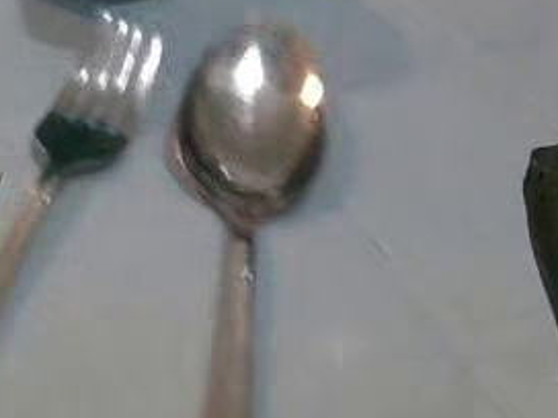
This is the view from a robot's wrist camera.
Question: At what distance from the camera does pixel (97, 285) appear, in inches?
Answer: 6.7 in

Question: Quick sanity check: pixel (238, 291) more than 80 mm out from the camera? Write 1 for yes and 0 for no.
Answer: 1

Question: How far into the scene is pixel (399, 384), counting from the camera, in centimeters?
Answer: 17.1 cm

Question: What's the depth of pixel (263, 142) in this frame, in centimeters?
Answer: 20.0 cm

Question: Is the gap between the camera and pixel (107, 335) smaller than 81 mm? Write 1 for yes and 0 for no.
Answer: 0

